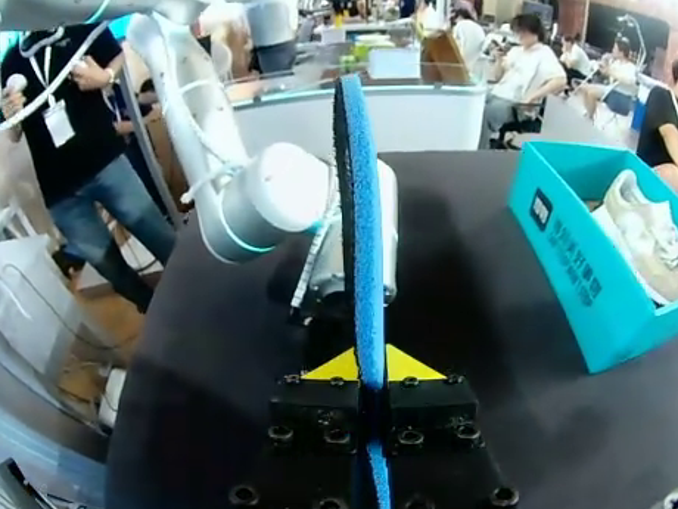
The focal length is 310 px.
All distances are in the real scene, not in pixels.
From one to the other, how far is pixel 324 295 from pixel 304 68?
146.9 cm

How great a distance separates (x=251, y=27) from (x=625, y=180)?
1862 mm

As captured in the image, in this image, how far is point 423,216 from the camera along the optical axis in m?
0.538

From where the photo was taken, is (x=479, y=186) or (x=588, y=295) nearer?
(x=588, y=295)

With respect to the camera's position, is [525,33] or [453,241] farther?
[525,33]

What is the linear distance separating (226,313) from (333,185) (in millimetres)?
244

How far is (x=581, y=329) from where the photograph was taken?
0.313 m

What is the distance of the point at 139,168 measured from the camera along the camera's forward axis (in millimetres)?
1369

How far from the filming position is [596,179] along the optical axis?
0.470 m

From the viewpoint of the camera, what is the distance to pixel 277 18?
4.365 ft

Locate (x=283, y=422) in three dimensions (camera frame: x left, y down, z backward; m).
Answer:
(0.016, 0.047, -0.076)

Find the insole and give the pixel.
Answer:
[357,210]

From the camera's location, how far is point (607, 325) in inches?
10.21

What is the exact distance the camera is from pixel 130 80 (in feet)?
3.144

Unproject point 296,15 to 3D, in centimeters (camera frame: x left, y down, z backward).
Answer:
(29.9, -140.9, -144.0)

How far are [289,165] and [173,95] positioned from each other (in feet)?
0.682

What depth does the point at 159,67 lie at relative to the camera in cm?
32.7
